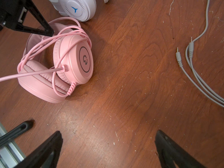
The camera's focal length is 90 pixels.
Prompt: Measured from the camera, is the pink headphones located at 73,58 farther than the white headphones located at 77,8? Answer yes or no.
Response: no

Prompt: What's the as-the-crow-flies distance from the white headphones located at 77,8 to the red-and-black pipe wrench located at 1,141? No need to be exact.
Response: ~37cm

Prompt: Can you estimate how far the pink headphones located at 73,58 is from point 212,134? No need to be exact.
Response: ~30cm

